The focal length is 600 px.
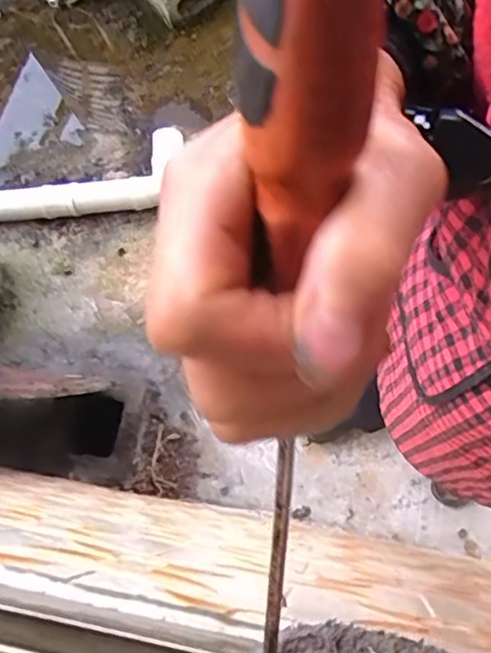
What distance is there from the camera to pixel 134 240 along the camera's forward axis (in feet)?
4.955

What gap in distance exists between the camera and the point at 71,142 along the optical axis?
63.12 inches

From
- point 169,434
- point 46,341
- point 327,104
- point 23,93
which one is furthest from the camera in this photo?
point 23,93

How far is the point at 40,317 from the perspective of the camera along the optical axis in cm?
147.5

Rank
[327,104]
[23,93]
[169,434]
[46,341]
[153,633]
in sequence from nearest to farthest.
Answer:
[327,104], [153,633], [169,434], [46,341], [23,93]

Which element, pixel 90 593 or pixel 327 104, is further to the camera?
pixel 90 593

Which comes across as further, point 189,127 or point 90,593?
point 189,127

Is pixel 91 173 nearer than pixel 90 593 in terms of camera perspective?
No

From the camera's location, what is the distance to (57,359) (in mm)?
1431

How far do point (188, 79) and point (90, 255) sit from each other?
55.6cm

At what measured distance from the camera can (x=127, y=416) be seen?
1294 millimetres

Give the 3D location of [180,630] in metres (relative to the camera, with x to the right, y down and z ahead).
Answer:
(-0.029, 0.140, 0.307)

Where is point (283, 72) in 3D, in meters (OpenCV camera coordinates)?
(0.007, -0.050, 0.111)

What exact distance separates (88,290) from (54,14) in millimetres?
847

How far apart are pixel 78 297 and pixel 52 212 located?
0.222m

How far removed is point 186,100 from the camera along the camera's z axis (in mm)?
1592

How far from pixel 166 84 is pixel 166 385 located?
833 mm

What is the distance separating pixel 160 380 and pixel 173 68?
2.853ft

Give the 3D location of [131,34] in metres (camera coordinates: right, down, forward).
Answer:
(-0.324, -0.833, 1.644)

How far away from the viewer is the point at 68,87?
1820mm

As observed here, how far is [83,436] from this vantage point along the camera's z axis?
1326 mm

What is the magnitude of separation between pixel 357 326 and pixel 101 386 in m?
1.160

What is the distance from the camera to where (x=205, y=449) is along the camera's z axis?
4.291ft
